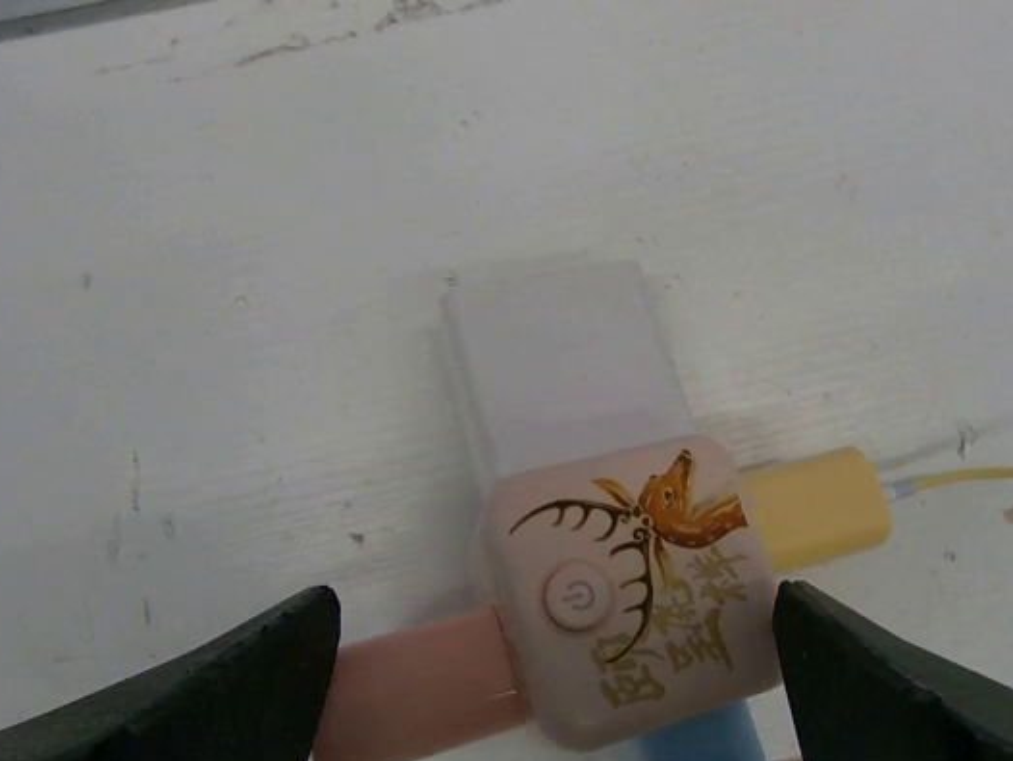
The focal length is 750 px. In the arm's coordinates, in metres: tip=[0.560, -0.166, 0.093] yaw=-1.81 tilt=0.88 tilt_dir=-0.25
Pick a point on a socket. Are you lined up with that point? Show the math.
Socket: pixel (626, 598)
Going straight down, the gripper lands at: (558, 592)
Error right in the picture: about 0.014 m
Error up in the picture: about -0.001 m
Picture right, in the arm's axes = (cos(yaw), sin(yaw)) = (cos(-1.81), sin(-1.81)) = (-0.237, -0.972)
Picture up, in the arm's axes = (-sin(yaw), cos(yaw)) = (0.972, -0.237)
Move = error right * picture right + error up * picture up = 0.014 * (-0.237, -0.972) + (-0.001) * (0.972, -0.237) = (-0.004, -0.013) m
New position = tip + move = (0.560, -0.166) + (-0.004, -0.013) = (0.556, -0.179) m
Length of the move = sqrt((-0.004)^2 + (-0.013)^2) = 0.014 m
Lined up (within 0.02 m)? 0.014 < 0.02, so yes
